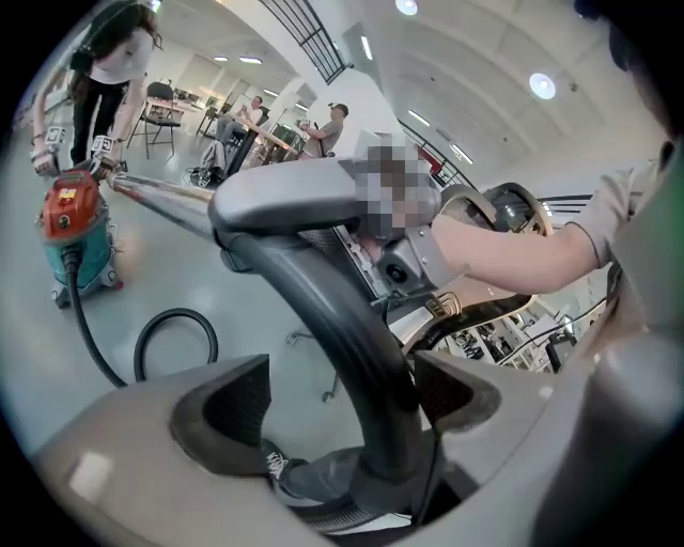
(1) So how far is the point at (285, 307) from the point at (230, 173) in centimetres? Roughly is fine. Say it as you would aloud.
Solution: one hundred seventy-eight centimetres
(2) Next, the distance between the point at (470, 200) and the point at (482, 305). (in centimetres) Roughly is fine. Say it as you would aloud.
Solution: thirty-seven centimetres
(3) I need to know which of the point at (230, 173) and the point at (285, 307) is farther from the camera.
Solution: the point at (230, 173)
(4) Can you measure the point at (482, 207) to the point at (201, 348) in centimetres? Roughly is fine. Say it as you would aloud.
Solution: one hundred fourteen centimetres
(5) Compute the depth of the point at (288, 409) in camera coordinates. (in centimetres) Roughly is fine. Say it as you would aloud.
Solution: fifty-eight centimetres
